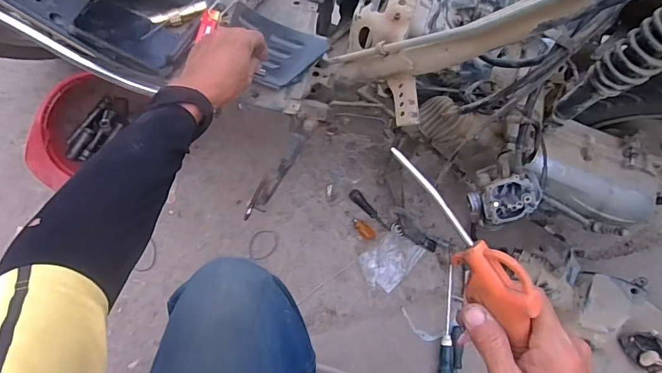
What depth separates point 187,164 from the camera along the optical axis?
1.00 metres

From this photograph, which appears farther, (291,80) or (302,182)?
(302,182)

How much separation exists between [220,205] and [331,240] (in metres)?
0.26

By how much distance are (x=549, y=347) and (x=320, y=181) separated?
2.210 ft

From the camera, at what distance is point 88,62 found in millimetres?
634

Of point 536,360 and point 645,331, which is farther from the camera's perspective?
point 645,331

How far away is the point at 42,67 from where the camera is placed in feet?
3.28

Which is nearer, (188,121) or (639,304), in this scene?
(188,121)

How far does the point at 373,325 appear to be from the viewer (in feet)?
2.68

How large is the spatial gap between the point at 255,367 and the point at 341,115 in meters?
0.43

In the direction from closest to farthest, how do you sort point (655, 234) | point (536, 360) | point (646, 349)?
1. point (536, 360)
2. point (646, 349)
3. point (655, 234)

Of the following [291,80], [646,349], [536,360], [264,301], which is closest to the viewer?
[536,360]

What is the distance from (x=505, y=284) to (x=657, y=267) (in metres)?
0.79

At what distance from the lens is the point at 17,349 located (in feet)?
0.75

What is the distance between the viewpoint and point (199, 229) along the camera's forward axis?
2.897 ft

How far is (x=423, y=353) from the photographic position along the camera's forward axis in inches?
31.08

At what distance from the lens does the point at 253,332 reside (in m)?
0.40

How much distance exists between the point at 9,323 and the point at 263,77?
448mm

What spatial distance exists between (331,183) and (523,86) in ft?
1.62

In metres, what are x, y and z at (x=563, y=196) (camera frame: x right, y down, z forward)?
(0.368, 0.017, 0.638)

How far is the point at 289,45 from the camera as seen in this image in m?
0.61

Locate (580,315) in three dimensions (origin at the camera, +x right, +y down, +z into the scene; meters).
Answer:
(0.429, 0.222, 0.691)

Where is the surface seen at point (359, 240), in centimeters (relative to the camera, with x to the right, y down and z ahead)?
(6.2, 11.7, 87.0)
